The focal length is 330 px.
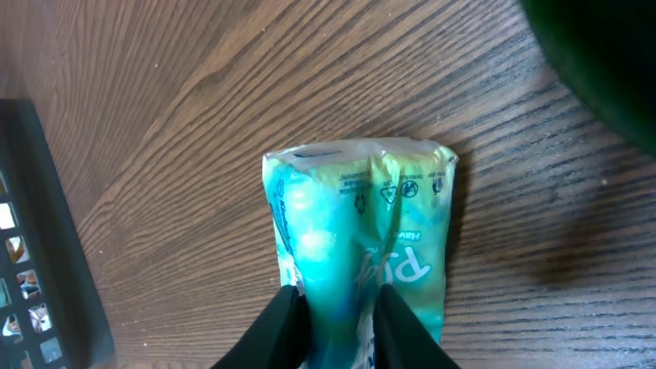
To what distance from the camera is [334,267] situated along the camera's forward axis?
3.16 inches

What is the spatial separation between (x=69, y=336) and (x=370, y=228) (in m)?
0.410

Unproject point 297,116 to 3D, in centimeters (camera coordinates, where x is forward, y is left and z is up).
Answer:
(14.0, 1.3, 2.9)

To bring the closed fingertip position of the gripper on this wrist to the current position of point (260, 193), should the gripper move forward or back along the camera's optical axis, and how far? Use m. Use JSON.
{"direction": "forward", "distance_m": 0.070}

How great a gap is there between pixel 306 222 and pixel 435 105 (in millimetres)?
57

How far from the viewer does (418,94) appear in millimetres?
107

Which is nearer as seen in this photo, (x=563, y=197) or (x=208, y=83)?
(x=563, y=197)

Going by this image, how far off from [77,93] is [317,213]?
32.4 centimetres

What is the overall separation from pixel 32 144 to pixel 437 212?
0.465 meters

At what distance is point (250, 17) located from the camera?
5.72 inches

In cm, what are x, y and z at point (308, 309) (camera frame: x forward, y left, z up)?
(8.5, 0.5, -3.2)

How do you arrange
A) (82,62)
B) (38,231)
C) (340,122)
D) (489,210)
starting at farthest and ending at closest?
(38,231) → (82,62) → (340,122) → (489,210)

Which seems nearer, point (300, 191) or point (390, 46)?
point (300, 191)

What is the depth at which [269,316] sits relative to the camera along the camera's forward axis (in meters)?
0.073

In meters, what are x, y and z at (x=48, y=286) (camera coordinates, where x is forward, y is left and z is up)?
(0.343, 0.292, -0.106)

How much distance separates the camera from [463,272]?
0.110 metres

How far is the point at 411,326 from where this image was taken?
6.8 cm

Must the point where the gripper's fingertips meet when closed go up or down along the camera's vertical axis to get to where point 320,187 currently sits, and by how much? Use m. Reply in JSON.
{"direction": "up", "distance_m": 0.033}

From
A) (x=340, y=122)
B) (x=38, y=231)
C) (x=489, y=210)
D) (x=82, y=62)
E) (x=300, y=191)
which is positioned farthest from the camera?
(x=38, y=231)

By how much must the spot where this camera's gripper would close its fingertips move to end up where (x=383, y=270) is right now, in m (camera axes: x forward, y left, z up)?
(0.002, -0.017, 0.009)

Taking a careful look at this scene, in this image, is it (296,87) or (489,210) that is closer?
(489,210)

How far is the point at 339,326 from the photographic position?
0.273ft

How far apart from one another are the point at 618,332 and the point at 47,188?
48.8 cm

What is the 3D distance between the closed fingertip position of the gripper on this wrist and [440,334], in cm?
5.2

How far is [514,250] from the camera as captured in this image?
0.099 m

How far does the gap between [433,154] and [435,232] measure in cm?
2.3

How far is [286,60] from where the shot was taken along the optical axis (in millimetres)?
138
